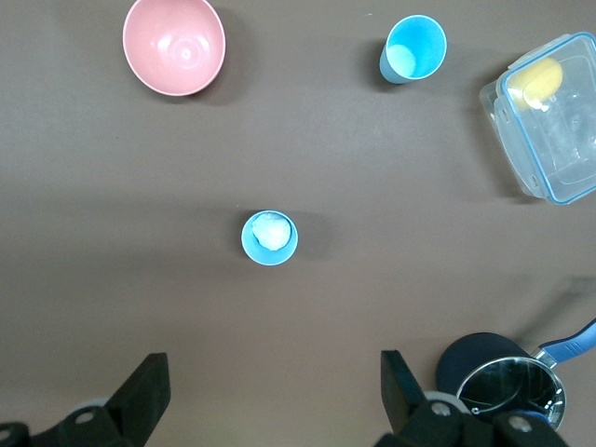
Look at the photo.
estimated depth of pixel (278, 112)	54.1 centimetres
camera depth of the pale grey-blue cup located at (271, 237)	55.3 centimetres
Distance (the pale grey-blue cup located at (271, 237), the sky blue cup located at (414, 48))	34.8 centimetres
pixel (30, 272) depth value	57.6 centimetres
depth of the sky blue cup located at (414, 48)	51.9 centimetres
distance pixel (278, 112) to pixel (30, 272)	47.4 centimetres
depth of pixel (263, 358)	61.1 centimetres
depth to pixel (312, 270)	58.5 centimetres
